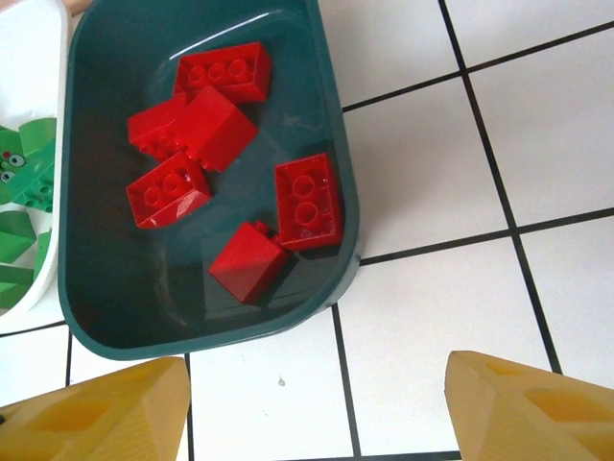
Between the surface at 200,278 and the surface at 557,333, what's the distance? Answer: 199 millimeters.
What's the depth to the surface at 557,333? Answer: 176 millimeters.
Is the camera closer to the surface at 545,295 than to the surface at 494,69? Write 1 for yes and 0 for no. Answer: 1
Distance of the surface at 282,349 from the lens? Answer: 218 millimeters.
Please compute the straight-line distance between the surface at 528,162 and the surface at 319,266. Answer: 125 millimeters.
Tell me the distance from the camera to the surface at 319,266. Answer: 221 millimeters.
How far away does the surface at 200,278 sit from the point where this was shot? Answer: 244 millimeters.
